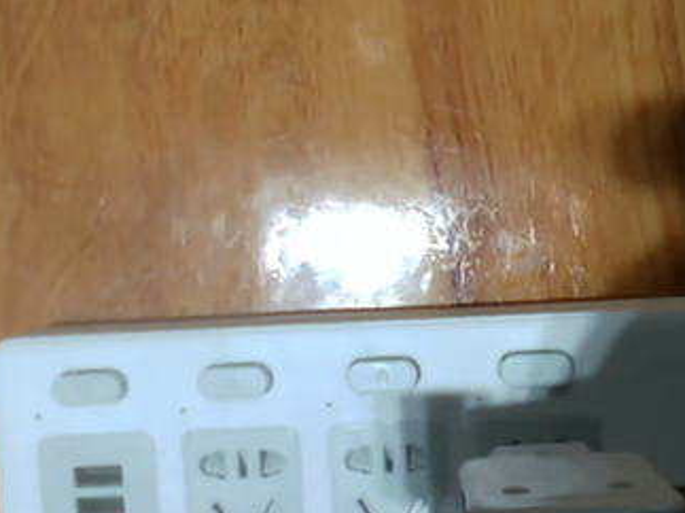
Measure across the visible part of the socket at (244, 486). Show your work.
Real size ≈ 3.2 cm
Edge pixels: (188, 489), (301, 484)
Size in the image = √((301 − 188)² + (489 − 484)²) = 113 px
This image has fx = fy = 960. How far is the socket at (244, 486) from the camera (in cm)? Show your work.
Depth = focal length × real size / size in the image = 960 × 3.2 / 113 = 27.2 cm
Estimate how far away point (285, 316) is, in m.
0.279
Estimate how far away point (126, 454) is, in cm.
27.2
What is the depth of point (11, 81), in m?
0.304
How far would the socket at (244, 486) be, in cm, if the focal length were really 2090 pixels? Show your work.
Depth = focal length × real size / size in the image = 2090 × 3.2 / 113 = 59.2 cm
